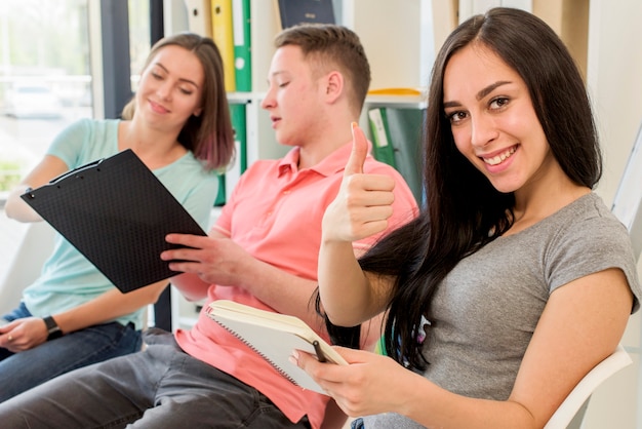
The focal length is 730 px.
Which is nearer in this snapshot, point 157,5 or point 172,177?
point 172,177

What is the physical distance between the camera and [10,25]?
111 inches

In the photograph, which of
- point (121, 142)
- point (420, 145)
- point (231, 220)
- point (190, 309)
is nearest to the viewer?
point (420, 145)

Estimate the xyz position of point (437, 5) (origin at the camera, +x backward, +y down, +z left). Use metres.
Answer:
(-2.02, -0.58, -0.32)

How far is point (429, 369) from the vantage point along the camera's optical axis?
3.99ft

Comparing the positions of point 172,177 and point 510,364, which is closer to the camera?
point 510,364

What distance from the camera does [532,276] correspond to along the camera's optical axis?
43.3 inches

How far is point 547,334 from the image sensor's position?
40.1 inches

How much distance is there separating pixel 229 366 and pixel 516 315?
62 cm

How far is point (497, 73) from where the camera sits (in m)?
1.12

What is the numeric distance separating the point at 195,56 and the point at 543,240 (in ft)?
4.26

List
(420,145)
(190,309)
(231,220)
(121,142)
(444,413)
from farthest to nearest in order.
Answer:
1. (190,309)
2. (121,142)
3. (231,220)
4. (420,145)
5. (444,413)

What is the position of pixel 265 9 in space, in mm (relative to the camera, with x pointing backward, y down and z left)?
(-2525, -707, 193)

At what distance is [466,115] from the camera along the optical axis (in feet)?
3.87

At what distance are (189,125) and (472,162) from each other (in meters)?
1.20

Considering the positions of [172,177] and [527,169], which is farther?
[172,177]

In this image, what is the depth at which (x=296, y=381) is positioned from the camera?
1.22 m

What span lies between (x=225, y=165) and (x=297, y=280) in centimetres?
76

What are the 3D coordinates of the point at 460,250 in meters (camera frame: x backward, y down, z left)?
(-1.23, 0.06, -0.24)

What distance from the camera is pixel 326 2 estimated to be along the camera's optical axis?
2.51 meters

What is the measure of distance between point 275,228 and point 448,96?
58 centimetres

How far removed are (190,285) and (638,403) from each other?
3.36 ft

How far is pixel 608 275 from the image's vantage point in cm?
101
